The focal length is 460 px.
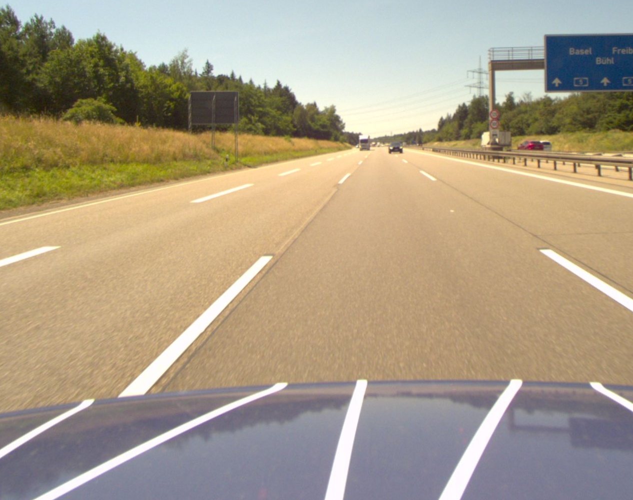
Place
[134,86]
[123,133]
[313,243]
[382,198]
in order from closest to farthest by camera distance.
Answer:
[313,243]
[382,198]
[123,133]
[134,86]

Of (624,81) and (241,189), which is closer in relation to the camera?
(241,189)

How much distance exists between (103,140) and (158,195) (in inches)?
301

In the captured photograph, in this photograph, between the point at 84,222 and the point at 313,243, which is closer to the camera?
the point at 313,243

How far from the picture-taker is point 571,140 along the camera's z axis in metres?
68.7

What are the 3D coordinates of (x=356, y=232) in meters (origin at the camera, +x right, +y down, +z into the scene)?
(0.79, -0.36, 8.57)

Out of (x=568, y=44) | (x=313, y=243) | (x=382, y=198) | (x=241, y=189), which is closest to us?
(x=313, y=243)

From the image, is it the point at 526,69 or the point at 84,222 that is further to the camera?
the point at 526,69

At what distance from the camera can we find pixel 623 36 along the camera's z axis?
3024cm

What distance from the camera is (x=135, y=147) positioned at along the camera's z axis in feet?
83.2

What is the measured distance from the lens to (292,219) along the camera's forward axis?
10431mm

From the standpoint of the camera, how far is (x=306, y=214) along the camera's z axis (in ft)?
36.3

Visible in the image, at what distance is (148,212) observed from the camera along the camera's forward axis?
13.0 meters

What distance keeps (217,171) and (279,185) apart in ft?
39.2

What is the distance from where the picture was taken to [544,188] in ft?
44.7

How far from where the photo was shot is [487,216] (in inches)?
368

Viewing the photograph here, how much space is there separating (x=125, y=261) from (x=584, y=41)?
120 feet

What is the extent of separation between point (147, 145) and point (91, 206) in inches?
511

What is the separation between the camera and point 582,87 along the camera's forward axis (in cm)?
3149

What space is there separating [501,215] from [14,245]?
9.54 metres

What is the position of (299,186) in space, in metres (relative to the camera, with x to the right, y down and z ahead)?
(-0.58, -2.58, 18.26)

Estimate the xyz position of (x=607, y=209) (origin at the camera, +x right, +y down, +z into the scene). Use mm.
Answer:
(6392, -847, 9395)

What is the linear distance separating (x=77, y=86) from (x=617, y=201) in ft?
153
